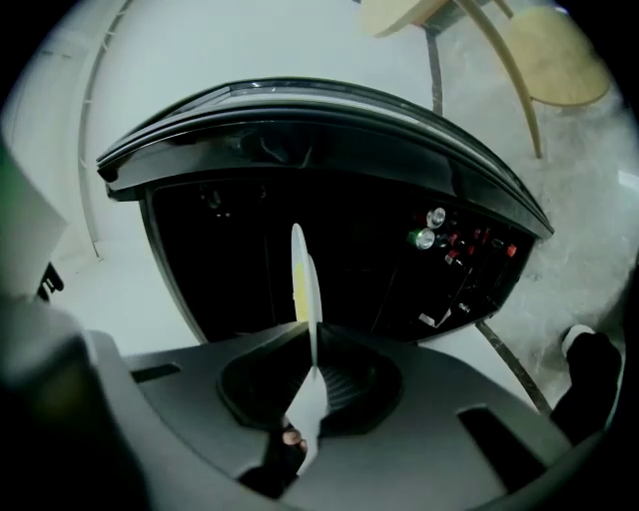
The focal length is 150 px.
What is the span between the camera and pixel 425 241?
377mm

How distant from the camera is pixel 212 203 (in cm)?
18.2
